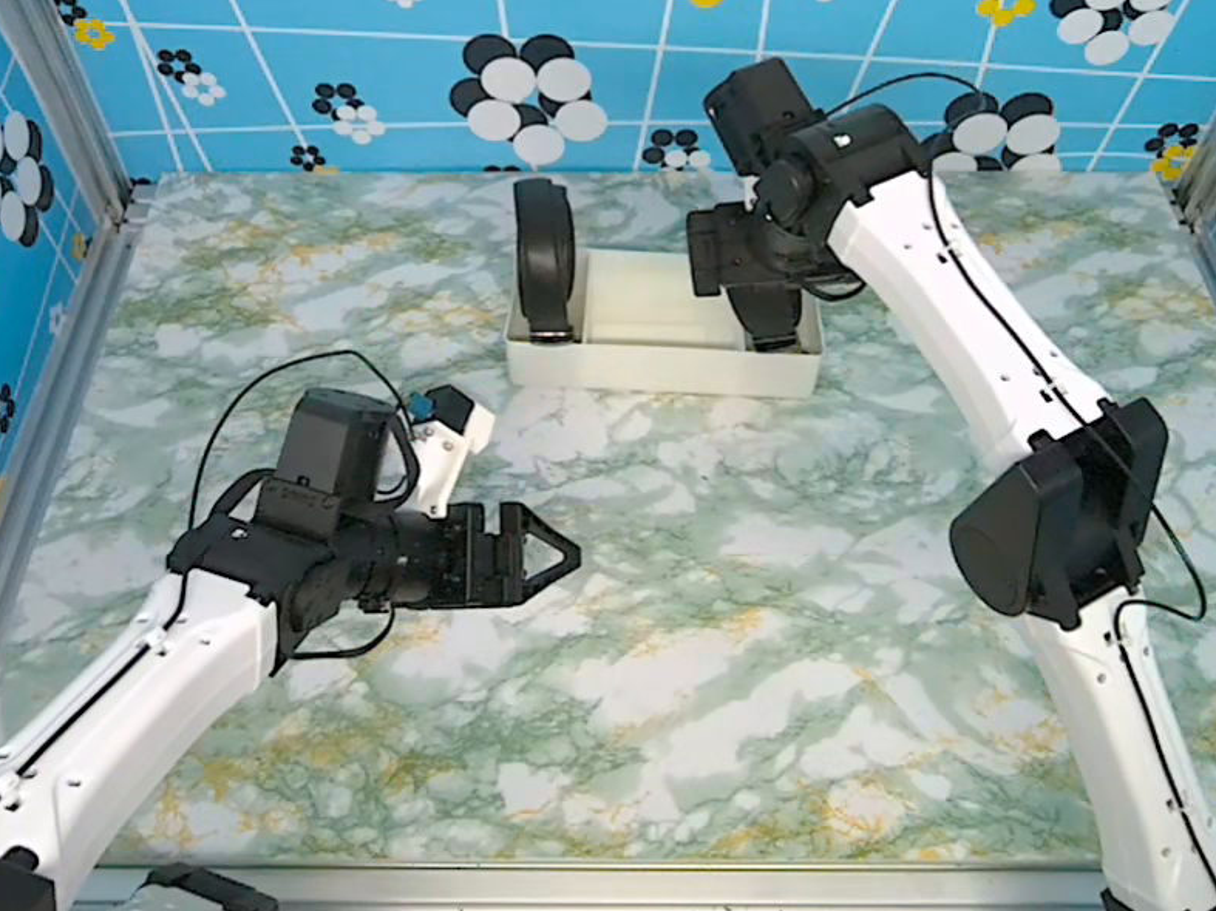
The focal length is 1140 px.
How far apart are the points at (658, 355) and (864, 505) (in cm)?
22.2
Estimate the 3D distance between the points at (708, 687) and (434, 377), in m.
0.384
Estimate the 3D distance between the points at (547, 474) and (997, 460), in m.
0.471
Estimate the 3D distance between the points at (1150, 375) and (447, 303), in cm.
67.9
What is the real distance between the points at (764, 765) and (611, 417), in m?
0.331
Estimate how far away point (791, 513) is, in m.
0.989
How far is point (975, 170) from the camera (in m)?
1.251
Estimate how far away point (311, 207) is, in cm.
122.6
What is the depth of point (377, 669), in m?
0.907
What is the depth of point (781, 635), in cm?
92.2
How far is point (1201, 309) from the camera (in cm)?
113.1
